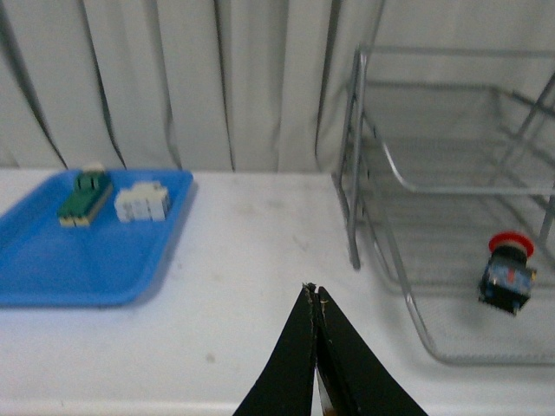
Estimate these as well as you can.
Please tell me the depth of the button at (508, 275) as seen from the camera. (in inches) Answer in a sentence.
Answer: From where the picture was taken, the button at (508, 275) is about 11.8in away.
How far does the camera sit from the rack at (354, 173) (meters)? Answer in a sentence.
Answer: In camera coordinates, the rack at (354, 173) has a depth of 0.478m.
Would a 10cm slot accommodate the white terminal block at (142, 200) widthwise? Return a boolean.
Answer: True
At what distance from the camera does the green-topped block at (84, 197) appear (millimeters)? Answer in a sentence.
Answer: The camera is separated from the green-topped block at (84, 197) by 559mm.
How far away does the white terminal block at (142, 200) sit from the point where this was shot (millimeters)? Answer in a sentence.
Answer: The distance between the lens and the white terminal block at (142, 200) is 537mm.
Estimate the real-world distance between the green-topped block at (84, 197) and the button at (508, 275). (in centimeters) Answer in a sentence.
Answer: Measured point to point, the green-topped block at (84, 197) and the button at (508, 275) are 58.3cm apart.
